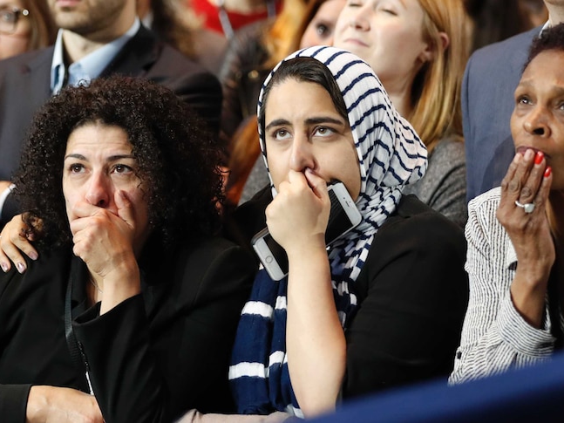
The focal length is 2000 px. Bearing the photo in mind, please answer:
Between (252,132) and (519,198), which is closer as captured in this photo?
(519,198)

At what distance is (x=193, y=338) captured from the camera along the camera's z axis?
4.12 m

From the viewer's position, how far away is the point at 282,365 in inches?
156

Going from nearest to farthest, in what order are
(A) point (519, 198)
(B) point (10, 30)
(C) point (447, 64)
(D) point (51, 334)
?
(A) point (519, 198) < (D) point (51, 334) < (C) point (447, 64) < (B) point (10, 30)

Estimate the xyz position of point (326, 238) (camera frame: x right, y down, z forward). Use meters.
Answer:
(0.09, 0.06, 4.14)

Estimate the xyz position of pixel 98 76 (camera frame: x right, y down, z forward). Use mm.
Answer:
(-633, -465, 6893)

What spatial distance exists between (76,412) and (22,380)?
28 centimetres

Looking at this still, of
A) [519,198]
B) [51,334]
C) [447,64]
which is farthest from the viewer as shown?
[447,64]

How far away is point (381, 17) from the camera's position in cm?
594

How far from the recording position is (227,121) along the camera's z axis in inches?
303

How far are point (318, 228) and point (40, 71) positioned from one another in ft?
10.6

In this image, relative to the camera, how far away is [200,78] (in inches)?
261

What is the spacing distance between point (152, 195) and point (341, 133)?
490 millimetres

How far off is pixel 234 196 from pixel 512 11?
109cm

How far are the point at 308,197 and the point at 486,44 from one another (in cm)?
265

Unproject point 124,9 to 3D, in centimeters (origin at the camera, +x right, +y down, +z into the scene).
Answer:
(-56, -71, 705)

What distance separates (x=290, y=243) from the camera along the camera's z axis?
12.8ft

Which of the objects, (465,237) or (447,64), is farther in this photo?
(447,64)

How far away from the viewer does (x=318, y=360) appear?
3.71 meters

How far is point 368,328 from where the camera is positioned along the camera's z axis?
3.77m

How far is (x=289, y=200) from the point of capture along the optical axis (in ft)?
12.9

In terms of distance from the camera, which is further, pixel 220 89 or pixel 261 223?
pixel 220 89

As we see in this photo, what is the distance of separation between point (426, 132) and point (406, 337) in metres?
2.01
